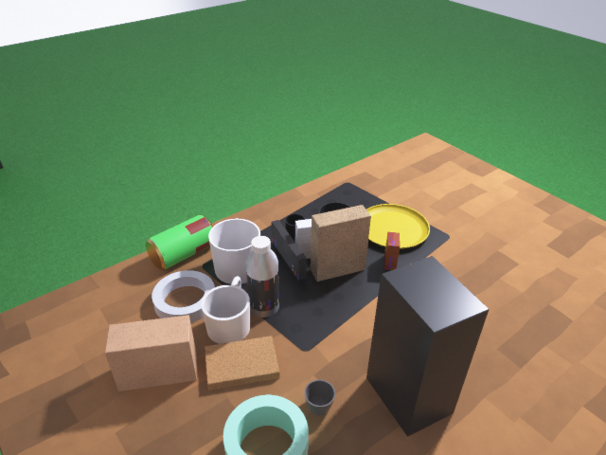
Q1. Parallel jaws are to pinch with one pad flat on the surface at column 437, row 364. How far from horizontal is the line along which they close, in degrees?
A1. 0 deg

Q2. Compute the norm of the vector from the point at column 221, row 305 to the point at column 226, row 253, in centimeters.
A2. 9.2 centimeters

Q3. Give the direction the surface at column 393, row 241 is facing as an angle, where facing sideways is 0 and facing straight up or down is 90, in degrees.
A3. 88 deg

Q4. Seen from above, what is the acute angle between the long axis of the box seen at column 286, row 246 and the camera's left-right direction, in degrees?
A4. 64 deg

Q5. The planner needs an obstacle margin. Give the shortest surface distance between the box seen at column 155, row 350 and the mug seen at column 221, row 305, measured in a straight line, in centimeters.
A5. 3.2 centimeters

